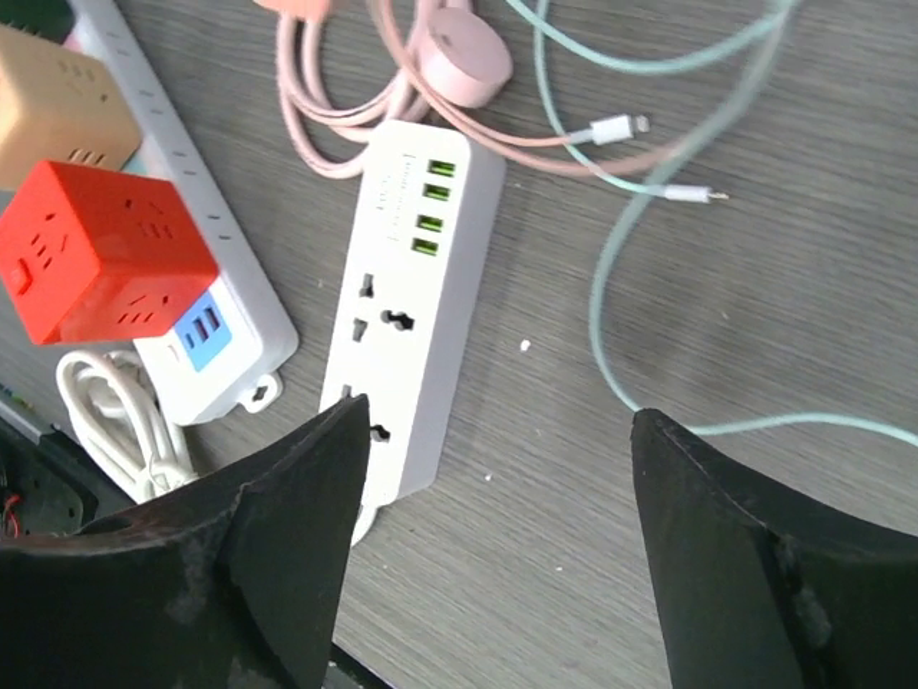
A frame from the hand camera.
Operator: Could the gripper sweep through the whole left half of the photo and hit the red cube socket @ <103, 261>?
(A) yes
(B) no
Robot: A
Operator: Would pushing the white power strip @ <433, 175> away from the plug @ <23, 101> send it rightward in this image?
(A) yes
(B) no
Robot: A
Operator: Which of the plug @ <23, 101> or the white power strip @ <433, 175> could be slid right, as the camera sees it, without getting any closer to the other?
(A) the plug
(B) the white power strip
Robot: B
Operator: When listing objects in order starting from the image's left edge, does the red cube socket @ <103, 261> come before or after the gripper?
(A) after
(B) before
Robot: B
